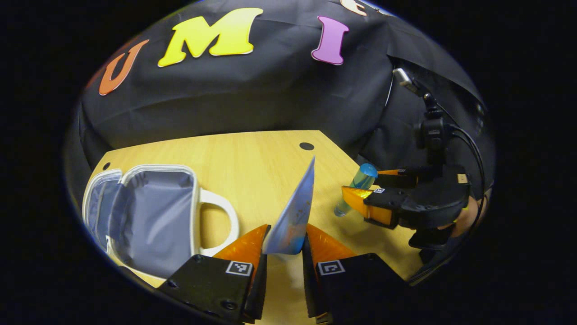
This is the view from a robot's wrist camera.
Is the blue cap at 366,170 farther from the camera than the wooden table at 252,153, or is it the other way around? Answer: Probably the wooden table.
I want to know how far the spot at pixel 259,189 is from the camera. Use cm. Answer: Roughly 30.5 cm from the viewpoint.
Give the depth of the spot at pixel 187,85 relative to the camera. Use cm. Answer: About 31.4 cm.
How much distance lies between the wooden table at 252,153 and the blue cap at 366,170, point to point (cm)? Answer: My estimate is 31.4 cm.
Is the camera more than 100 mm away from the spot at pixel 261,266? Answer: nope
